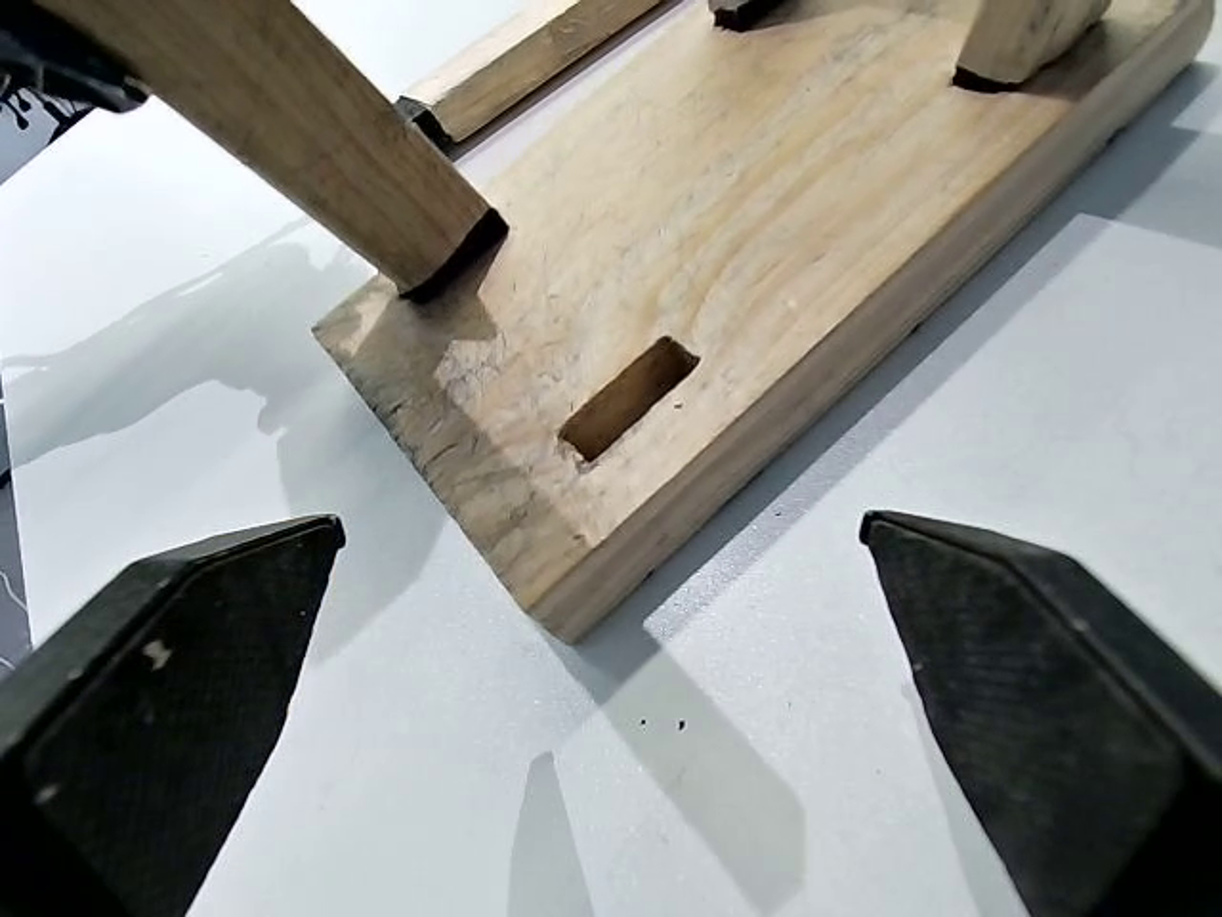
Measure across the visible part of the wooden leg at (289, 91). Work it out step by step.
Physical span ≈ 3.5 cm
Endpoints: (237, 158), (328, 42)
Apparent span = √((328 − 237)² + (158 − 42)²) = 147 px
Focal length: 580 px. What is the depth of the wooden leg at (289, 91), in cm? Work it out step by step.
Depth = focal length × physical span ÷ apparent span = 580 × 3.5 ÷ 147 = 13.8 cm
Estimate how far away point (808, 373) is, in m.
0.13
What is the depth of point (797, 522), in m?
0.13
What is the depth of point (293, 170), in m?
0.15
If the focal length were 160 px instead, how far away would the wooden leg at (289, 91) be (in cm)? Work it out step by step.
Depth = focal length × physical span ÷ apparent span = 160 × 3.5 ÷ 147 = 3.8 cm
